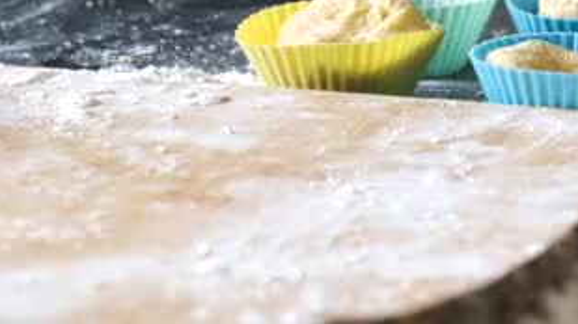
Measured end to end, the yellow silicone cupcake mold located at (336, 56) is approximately 6.6 cm.
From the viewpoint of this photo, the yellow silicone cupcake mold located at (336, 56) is 90.0 cm away.
